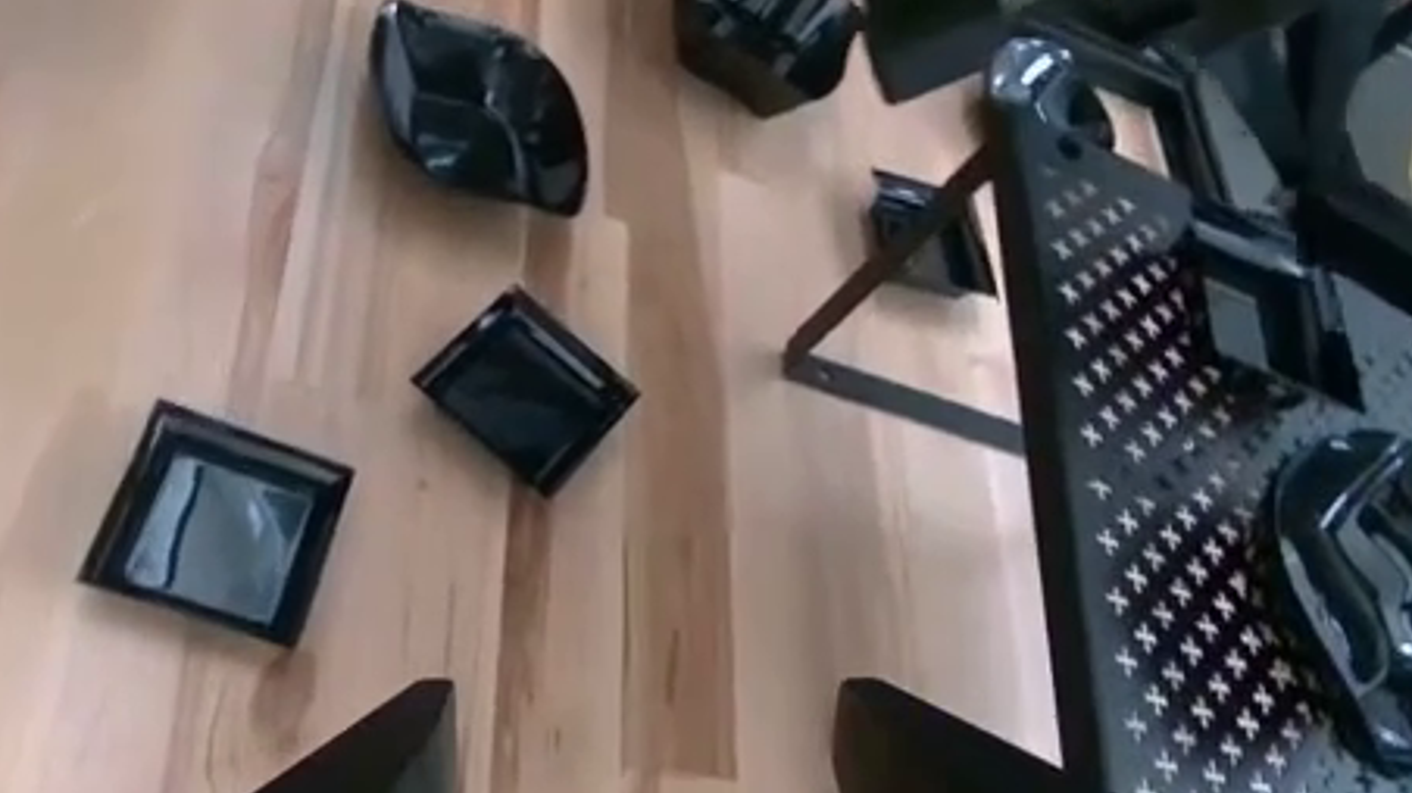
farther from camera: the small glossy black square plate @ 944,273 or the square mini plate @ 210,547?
small glossy black square plate

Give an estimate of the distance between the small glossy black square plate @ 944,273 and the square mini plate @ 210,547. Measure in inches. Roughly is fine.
14

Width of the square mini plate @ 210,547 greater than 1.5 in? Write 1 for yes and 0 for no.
1

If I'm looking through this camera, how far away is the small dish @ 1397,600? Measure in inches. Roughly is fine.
10

